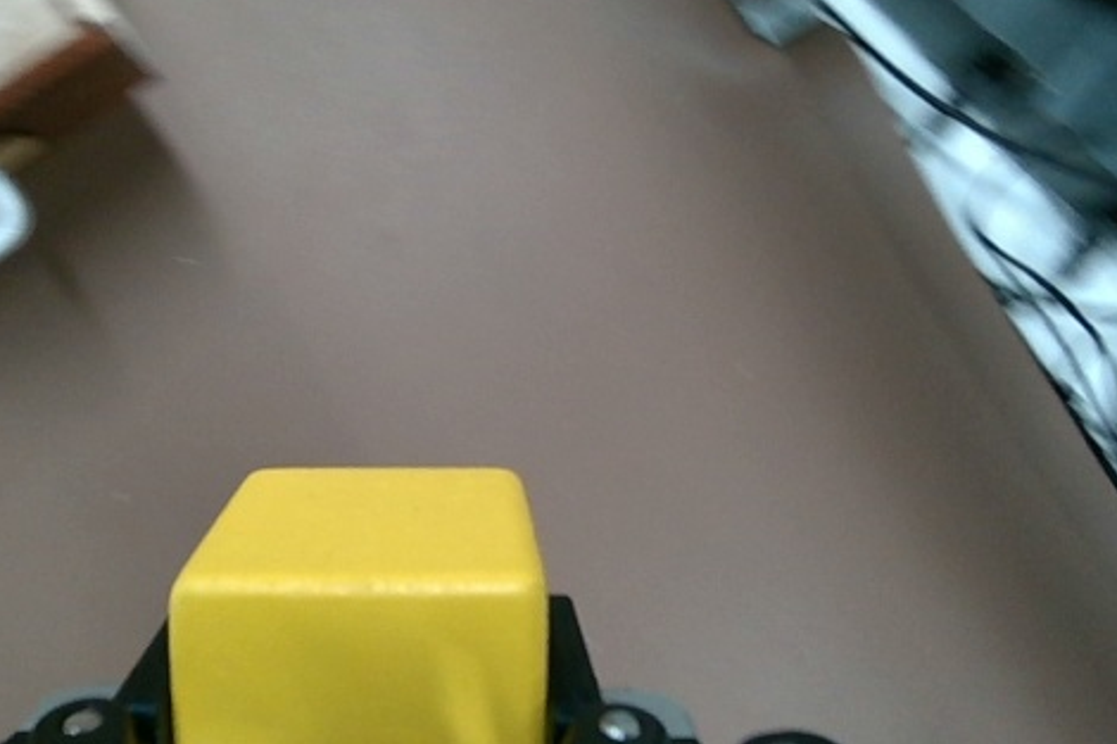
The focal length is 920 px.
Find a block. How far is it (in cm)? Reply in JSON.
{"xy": [360, 609], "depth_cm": 12.7}
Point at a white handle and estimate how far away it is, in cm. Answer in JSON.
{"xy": [1, 234], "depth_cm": 39.7}
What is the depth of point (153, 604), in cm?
53.8
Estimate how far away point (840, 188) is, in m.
0.569
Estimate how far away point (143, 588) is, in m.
0.538
